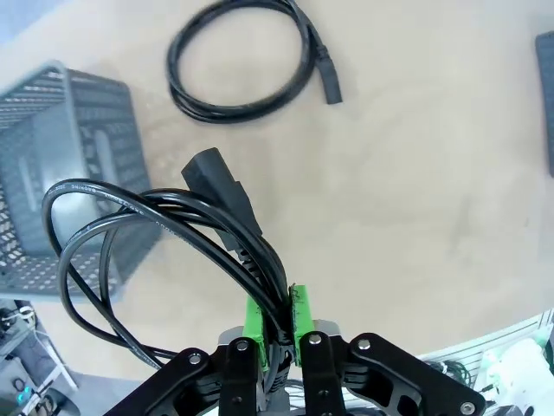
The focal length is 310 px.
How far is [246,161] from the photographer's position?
33.7 centimetres

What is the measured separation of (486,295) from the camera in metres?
0.375

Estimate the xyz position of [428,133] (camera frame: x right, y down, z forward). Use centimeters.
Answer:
(16.9, -8.8, 31.4)

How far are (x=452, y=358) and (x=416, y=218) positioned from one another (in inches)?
18.80

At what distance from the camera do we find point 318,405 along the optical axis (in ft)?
0.232

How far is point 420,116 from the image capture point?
0.309m

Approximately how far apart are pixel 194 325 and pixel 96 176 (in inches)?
10.38

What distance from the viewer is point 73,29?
0.292 metres

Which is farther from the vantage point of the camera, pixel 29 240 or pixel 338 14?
pixel 29 240

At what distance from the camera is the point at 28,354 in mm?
1799

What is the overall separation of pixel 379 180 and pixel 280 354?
248 millimetres

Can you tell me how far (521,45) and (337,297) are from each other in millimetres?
413

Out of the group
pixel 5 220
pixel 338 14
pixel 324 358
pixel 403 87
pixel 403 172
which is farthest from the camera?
pixel 5 220

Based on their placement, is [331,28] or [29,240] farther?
[29,240]

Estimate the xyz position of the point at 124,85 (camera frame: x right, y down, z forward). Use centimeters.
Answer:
(-17.3, -14.4, 30.6)

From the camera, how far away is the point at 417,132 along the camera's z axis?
0.315 m

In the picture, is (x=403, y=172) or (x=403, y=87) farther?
(x=403, y=172)

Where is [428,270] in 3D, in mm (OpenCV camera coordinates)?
(194, 75, 367)

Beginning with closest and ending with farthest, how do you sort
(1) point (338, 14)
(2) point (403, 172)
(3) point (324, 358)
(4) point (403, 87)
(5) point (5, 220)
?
(3) point (324, 358) < (1) point (338, 14) < (4) point (403, 87) < (2) point (403, 172) < (5) point (5, 220)

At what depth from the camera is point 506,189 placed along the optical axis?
326 mm

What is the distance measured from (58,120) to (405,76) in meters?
0.426

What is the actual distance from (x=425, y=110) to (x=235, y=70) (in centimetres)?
21.1

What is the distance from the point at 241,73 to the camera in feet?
1.007
